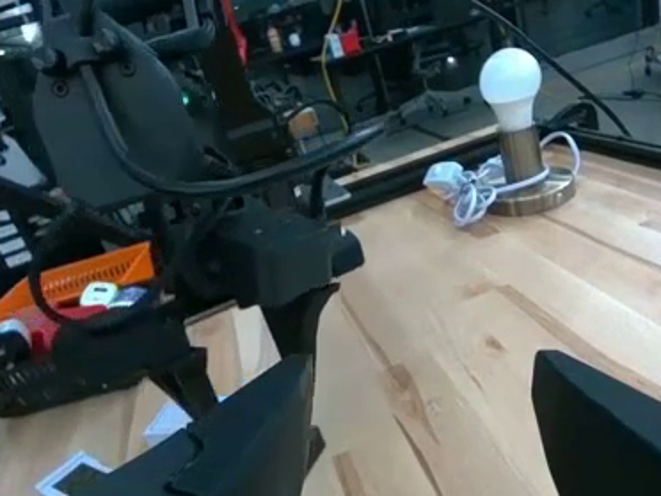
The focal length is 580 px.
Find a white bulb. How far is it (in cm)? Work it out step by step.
Location: (512, 70)
Opposite edges: (510, 48), (510, 130)
Size in the image = 130 - 48 = 82 px
Real size ≈ 8.0 cm
Depth = focal length · real size / size in the image = 580 · 8.0 / 82 = 56.6 cm
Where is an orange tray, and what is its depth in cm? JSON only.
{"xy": [121, 265], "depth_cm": 63.1}
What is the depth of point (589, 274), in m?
0.446
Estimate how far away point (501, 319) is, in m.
0.421
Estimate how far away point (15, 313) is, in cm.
59.3
